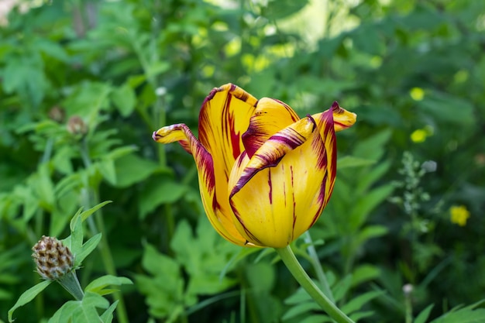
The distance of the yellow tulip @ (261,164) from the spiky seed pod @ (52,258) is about 95 mm.
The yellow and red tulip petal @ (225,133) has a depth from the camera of 407 mm.
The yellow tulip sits 358 mm from the camera.
